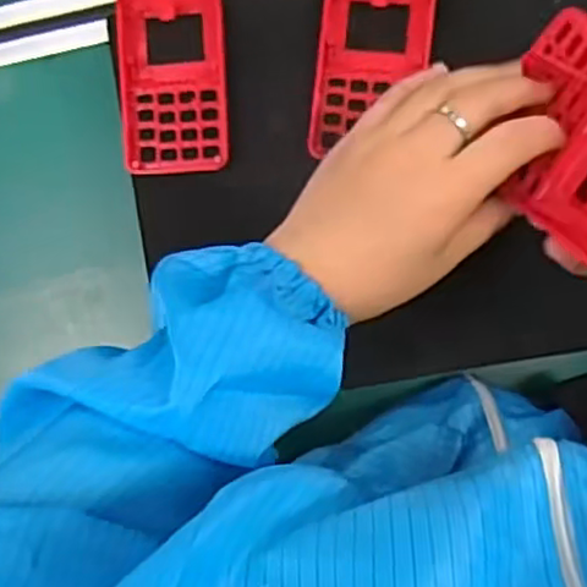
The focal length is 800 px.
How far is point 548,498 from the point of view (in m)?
0.25

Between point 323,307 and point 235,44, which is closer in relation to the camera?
point 323,307

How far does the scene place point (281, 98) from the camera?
47.0 centimetres

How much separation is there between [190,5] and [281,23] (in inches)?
2.21

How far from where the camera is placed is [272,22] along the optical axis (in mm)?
472

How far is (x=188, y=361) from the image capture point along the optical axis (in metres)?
0.31

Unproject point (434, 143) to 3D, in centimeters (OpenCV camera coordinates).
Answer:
(6.0, -6.4, 34.5)

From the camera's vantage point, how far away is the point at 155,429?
30.8 cm

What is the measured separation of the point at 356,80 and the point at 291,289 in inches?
6.81

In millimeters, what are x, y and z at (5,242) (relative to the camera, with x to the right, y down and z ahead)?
(-278, -49, 772)

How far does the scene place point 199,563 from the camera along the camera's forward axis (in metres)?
0.21

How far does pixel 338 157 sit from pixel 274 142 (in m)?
0.10

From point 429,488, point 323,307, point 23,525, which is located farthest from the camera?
point 323,307

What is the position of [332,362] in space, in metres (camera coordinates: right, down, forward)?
(0.016, 0.028, 0.328)

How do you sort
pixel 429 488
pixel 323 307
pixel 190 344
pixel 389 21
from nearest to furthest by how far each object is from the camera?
pixel 429 488, pixel 190 344, pixel 323 307, pixel 389 21

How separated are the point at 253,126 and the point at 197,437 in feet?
0.74

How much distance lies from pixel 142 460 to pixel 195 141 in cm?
22.8

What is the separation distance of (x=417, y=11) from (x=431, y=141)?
150mm

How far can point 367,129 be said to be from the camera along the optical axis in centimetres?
36.7

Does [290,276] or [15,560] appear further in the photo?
[290,276]

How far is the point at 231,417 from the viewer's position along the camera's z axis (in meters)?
0.32

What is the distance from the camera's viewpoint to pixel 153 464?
0.32 meters

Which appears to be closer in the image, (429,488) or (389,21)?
(429,488)
